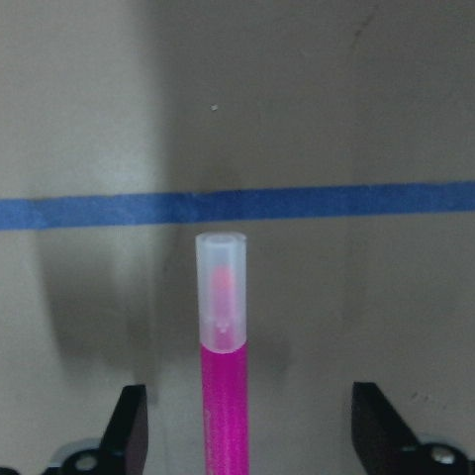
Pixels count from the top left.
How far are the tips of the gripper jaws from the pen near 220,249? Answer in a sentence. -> The pen near 220,249 lies roughly 5.7 centimeters from the fingertips.
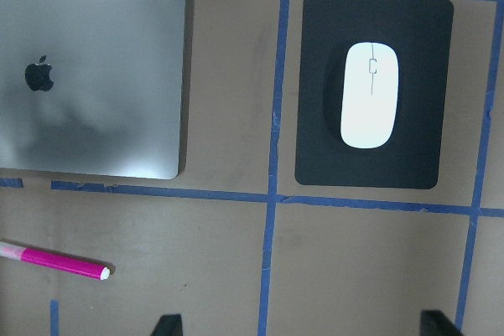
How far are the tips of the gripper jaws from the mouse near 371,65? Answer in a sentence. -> The mouse near 371,65 lies roughly 32.0 centimeters from the fingertips.
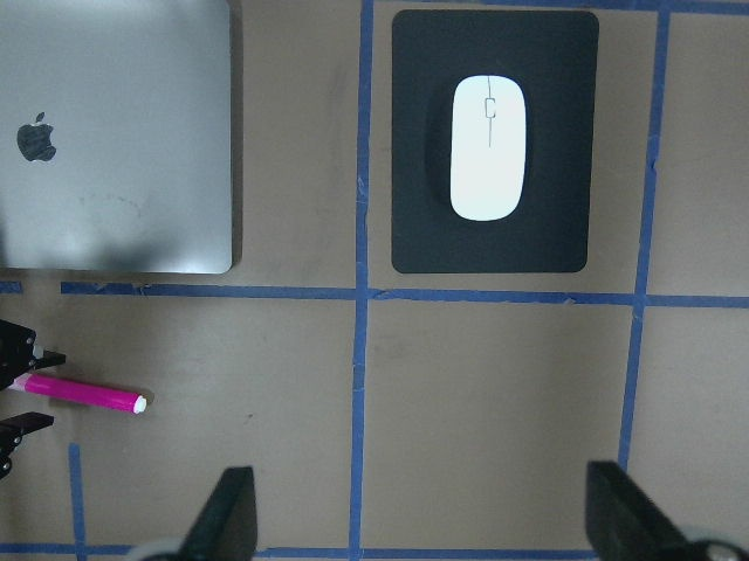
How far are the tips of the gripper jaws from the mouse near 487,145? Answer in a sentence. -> The mouse near 487,145 lies roughly 31.4 centimeters from the fingertips.
